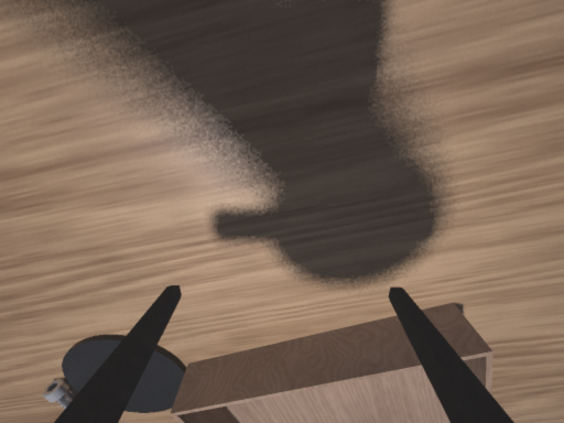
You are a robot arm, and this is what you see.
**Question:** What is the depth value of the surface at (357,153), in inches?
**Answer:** About 4.1 in

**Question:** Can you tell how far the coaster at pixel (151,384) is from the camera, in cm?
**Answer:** About 17.6 cm

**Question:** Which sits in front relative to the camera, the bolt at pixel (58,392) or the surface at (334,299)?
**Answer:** The surface at (334,299)

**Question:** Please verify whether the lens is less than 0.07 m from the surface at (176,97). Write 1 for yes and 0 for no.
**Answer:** 0

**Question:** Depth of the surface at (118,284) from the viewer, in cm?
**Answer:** About 13.9 cm

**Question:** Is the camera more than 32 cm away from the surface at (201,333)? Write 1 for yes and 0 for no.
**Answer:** 0

